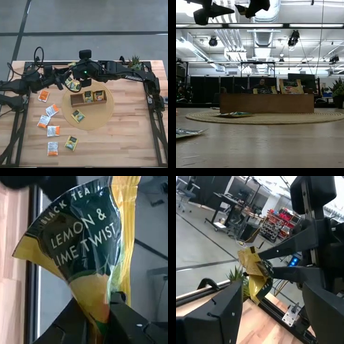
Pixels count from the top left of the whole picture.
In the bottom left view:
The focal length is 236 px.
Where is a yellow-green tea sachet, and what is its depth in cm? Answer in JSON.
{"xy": [88, 232], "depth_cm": 8.4}
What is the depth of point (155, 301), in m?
3.063
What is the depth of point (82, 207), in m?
0.084
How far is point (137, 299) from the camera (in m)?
2.718
